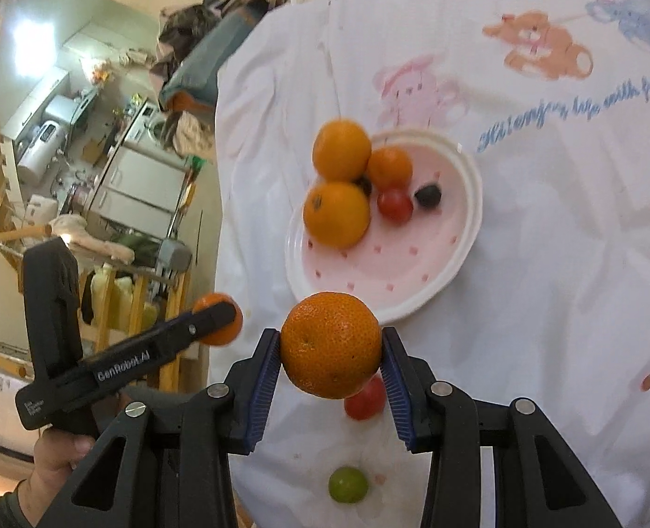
[request] What depth would a depth sensor at the camera report for pixel (470, 38)? Tell me briefly.
[reply] That's 0.227 metres.
[request] Can you tell how far pixel (528, 247) is from the camera? Tell me briefly.
[reply] 0.161 metres or so.
[request] Give the depth of pixel (275, 469) relative to the camera. Tell me briefly.
[reply] Roughly 0.222 metres from the viewpoint.
[request] How far back from the lens is pixel (440, 76)? Tell me briefly.
[reply] Depth: 0.249 metres.
[request] Can you tell me which is farther away, pixel (377, 264) or pixel (488, 307)? Tell me briefly.
[reply] Pixel (377, 264) is further away.
[request] Let me know the depth of pixel (215, 408). Tell me briefly.
[reply] Estimated at 0.068 metres.
